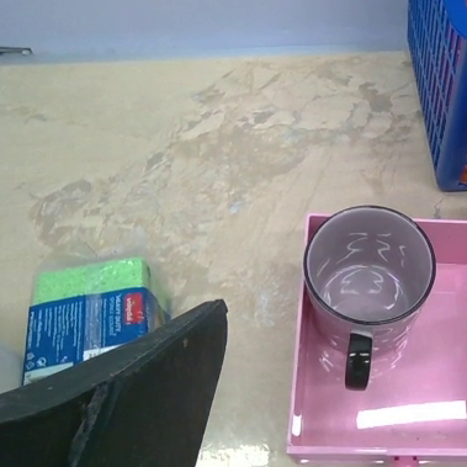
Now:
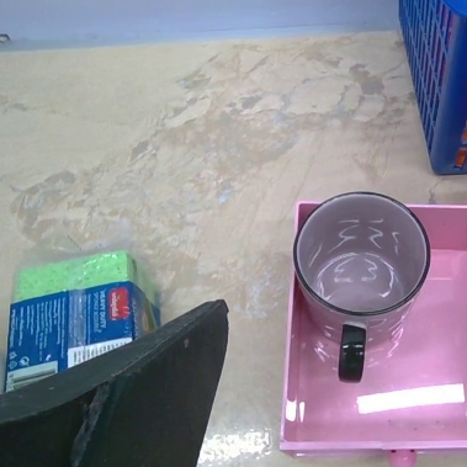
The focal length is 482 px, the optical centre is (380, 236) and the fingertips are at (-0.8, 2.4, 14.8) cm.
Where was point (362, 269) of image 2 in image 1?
[369, 281]
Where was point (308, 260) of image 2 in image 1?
[316, 271]
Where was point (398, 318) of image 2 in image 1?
[403, 329]
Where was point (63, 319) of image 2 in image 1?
[79, 322]
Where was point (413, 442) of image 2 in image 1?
[416, 450]
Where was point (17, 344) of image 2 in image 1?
[35, 345]
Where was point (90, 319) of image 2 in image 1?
[105, 323]
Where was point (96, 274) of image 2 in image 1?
[112, 279]
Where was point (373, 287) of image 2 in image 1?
[379, 300]
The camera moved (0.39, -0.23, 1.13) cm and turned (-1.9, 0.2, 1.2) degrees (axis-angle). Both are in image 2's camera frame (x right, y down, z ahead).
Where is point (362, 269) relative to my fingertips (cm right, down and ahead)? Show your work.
Same point in image 1: (369, 281)
Lens distortion: small
Without the rotation = (369, 281) rotated by (1.9, -0.2, -1.2) degrees = (368, 265)
Parallax in x = 368 - 362 = 6 px, too small to triangulate
Depth ≈ 38.7 cm
Right of the camera = (x - centre x) * depth / focal length = (362 - 380) * 38.7 / 482 = -1.4 cm
Down from the camera = (y - centre y) * depth / focal length = (269 - 236) * 38.7 / 482 = 2.6 cm
Offset = (right, down, depth) - fingertips = (-1.4, 2.6, 38.7) - (-0.8, 2.4, 14.8) = (-0.6, 0.2, 23.9) cm
Is that point where the fingertips would close? no
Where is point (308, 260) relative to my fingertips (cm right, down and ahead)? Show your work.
Same point in image 1: (316, 271)
Lens distortion: small
Without the rotation = (316, 271) rotated by (1.9, -0.2, -1.2) degrees = (315, 256)
Parallax in x = 315 - 308 = 7 px, too small to triangulate
Depth ≈ 32.6 cm
Right of the camera = (x - centre x) * depth / focal length = (308 - 380) * 32.6 / 482 = -4.9 cm
Down from the camera = (y - centre y) * depth / focal length = (260 - 236) * 32.6 / 482 = 1.6 cm
Offset = (right, down, depth) - fingertips = (-4.9, 1.6, 32.6) - (-0.8, 2.4, 14.8) = (-4.1, -0.8, 17.8) cm
Is that point where the fingertips would close? no
